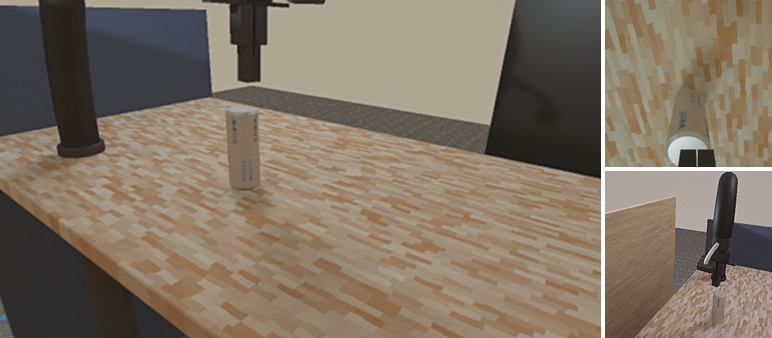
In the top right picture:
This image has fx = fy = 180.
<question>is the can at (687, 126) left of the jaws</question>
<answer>Yep.</answer>
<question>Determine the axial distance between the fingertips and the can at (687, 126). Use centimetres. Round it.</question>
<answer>Approx. 6 cm.</answer>
